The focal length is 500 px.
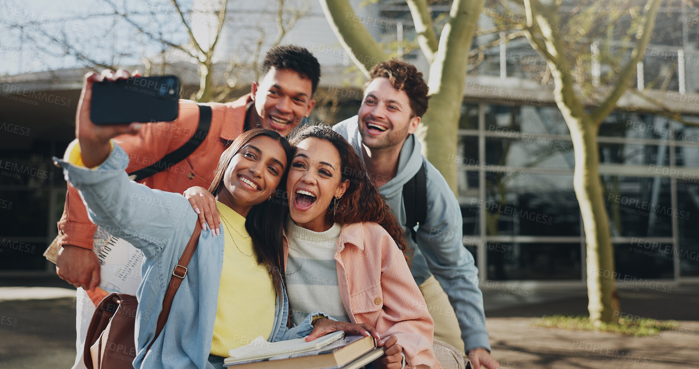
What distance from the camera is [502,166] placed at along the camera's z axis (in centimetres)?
1168

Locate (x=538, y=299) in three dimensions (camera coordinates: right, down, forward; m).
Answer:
(3.84, 2.34, 10.24)

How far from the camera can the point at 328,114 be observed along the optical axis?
1042 cm

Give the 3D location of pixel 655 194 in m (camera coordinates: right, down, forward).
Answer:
(7.63, 0.26, 12.57)

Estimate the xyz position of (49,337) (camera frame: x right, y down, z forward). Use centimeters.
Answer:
(-356, 182, 597)

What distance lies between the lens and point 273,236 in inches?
86.0

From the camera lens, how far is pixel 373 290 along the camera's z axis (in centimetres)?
214

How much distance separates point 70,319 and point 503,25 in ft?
26.2

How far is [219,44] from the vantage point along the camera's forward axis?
31.0 ft

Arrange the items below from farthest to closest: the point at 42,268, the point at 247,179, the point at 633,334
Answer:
the point at 42,268 → the point at 633,334 → the point at 247,179

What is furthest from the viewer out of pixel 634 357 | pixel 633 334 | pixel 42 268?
pixel 42 268

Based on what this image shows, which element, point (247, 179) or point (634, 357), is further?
point (634, 357)

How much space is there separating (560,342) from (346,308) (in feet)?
18.1

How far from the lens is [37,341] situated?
581cm

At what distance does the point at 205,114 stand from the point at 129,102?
1452 millimetres

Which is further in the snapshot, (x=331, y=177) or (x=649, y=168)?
(x=649, y=168)

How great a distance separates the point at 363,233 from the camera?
7.43 feet

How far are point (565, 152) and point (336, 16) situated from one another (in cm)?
958

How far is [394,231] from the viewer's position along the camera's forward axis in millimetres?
2473

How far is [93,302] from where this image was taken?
246 cm

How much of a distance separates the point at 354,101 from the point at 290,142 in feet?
29.1

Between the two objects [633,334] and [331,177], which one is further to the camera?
[633,334]

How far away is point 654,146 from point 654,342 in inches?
301
